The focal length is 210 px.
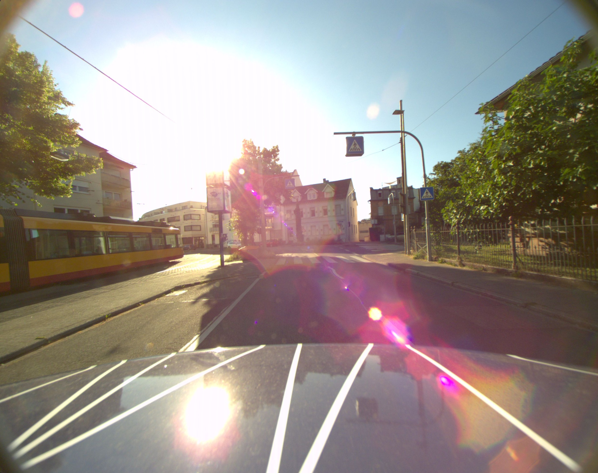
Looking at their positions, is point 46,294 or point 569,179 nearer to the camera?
point 569,179

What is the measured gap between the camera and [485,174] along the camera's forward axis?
7452 mm

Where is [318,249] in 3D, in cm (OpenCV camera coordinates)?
(195, 119, 2280)

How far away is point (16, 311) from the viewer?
6.18m

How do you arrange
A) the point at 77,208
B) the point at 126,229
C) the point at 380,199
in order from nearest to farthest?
the point at 126,229, the point at 77,208, the point at 380,199

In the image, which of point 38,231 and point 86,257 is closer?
point 38,231

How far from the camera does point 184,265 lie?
1608 cm

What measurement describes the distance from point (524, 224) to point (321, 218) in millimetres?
33784

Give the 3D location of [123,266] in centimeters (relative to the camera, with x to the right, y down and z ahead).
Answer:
(-1047, 165, 1241)

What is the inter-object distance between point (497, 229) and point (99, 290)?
50.4 ft

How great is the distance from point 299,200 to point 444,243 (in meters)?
32.2

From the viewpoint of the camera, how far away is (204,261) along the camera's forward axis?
1878cm

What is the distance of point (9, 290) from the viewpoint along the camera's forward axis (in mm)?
7409

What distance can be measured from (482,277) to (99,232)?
56.1ft

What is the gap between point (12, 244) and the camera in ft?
25.0

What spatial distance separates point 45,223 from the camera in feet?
28.4

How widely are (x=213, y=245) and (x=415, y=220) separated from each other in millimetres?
46293

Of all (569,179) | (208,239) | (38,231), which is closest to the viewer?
(569,179)

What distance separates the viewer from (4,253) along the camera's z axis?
7.39 meters

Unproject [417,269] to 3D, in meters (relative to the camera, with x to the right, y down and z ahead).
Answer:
(4.97, 1.31, 8.90)

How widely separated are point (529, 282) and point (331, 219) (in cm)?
3529

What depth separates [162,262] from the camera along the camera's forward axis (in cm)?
1616
